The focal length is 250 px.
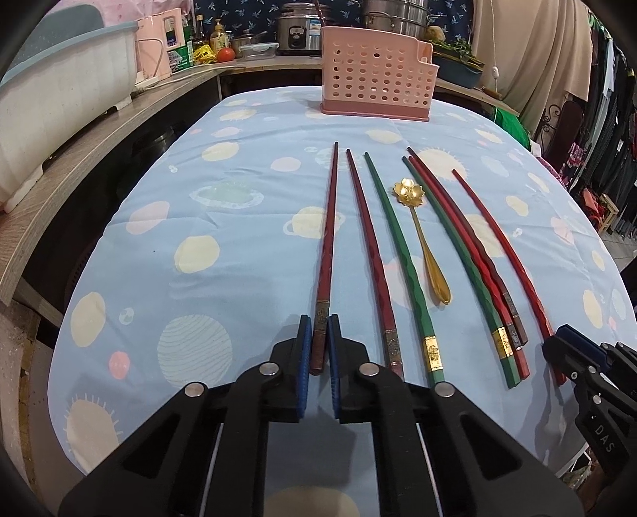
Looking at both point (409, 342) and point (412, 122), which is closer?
point (409, 342)

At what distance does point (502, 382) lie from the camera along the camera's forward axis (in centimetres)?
10.1

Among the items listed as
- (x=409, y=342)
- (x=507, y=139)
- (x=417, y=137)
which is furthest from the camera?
(x=507, y=139)

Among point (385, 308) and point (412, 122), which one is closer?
point (385, 308)

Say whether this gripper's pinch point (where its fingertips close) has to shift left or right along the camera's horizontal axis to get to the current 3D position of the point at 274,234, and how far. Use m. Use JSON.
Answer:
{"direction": "left", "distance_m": 0.031}

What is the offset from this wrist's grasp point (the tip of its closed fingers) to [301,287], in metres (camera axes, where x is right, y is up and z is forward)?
(-0.010, 0.017, 0.013)

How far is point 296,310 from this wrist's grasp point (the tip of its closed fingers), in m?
0.014

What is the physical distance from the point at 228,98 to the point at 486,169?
0.505 meters

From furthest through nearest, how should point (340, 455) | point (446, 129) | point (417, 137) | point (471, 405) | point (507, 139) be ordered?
point (507, 139) > point (446, 129) > point (417, 137) > point (340, 455) > point (471, 405)

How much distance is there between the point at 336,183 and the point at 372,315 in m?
0.125

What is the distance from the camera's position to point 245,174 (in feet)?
0.714

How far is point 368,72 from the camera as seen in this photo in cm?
27.7

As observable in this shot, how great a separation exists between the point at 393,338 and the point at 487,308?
72 mm

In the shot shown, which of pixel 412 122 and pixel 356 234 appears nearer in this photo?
pixel 356 234

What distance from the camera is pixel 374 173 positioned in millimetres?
217

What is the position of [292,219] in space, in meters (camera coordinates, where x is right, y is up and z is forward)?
(-0.020, 0.028, 0.179)

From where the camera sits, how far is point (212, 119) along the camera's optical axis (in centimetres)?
33.2

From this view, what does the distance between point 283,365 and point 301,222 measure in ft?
0.374

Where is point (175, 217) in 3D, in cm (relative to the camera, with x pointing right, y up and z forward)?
(-12.2, 3.4, 18.1)

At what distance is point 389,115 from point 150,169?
1.163 feet

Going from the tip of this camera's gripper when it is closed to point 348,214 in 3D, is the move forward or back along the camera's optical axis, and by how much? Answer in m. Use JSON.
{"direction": "forward", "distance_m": 0.053}

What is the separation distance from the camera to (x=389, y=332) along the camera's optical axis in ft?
0.408

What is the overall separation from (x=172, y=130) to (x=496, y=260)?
70.2 centimetres

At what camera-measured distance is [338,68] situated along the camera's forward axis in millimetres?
274

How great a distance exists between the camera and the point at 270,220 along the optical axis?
0.178 meters

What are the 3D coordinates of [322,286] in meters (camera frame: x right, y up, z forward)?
(0.002, -0.017, 0.143)

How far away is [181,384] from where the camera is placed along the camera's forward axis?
0.339 feet
